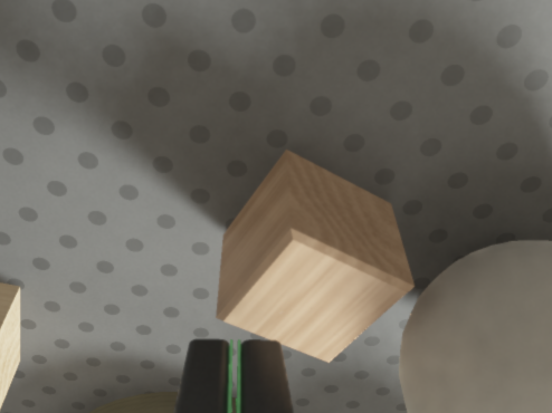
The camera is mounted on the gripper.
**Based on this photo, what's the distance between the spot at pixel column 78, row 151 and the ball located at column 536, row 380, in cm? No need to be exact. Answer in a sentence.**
They're about 11 cm apart.

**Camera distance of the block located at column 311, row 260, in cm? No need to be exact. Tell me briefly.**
Looks like 12 cm.

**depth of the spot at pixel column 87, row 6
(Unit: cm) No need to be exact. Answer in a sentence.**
The spot at pixel column 87, row 6 sits about 12 cm away.

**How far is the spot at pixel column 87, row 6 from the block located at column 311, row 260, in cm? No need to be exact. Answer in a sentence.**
It comes to 7 cm.

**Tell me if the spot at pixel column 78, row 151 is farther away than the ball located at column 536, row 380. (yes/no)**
Yes

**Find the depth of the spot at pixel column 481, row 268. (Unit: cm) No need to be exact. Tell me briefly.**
About 13 cm.

